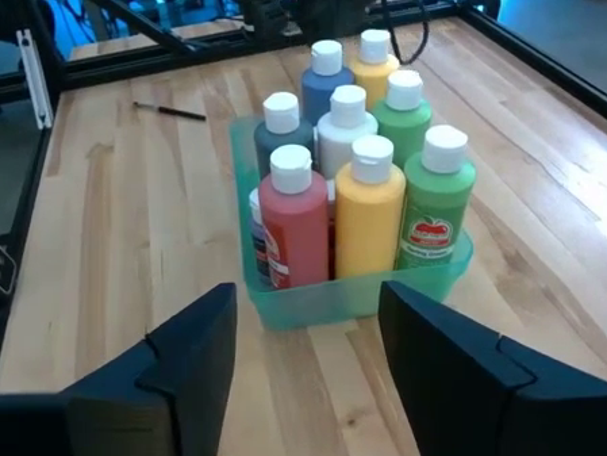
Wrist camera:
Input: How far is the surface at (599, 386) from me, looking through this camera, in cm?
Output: It's 6.4 cm away.
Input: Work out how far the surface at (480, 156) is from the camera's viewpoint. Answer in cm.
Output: Close to 54.1 cm.
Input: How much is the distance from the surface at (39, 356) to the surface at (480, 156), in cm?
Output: Straight line: 51.7 cm.
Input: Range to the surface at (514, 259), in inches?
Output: Roughly 17.0 in from the viewpoint.
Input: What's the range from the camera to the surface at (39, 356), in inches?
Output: Estimated at 14.8 in.
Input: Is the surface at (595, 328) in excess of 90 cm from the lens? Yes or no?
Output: no
